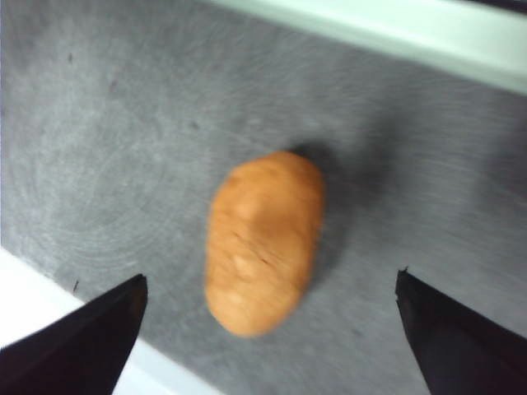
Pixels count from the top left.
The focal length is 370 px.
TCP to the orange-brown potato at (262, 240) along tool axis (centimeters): 4.1
